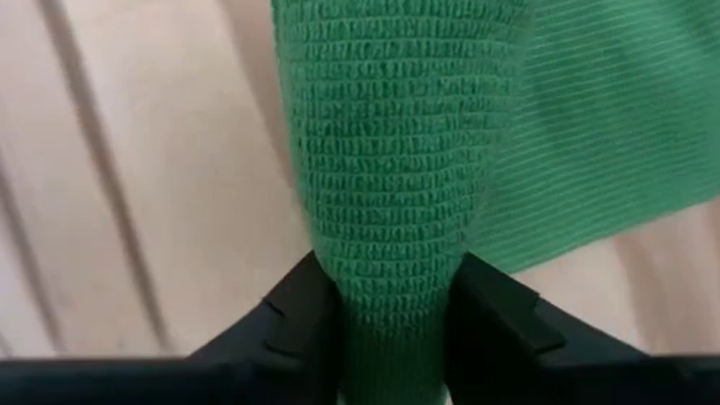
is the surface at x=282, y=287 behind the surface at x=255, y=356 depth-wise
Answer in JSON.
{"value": true}
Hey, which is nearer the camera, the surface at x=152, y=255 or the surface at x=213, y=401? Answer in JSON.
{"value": "surface at x=213, y=401"}
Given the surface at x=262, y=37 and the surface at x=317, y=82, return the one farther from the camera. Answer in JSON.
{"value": "surface at x=262, y=37"}
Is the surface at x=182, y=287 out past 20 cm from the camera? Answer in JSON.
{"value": false}
